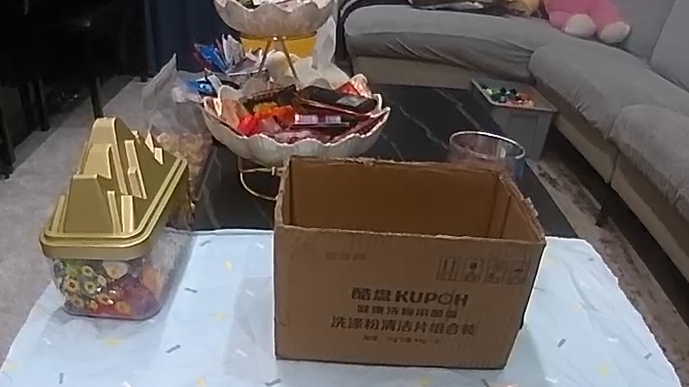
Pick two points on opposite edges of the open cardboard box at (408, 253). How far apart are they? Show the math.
True span ~ 21.1 cm
Edges: (408, 161), (408, 367)
Span in pixels = 367 - 161 = 206 px
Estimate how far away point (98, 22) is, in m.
2.031
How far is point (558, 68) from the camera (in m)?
1.635
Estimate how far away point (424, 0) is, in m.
2.058
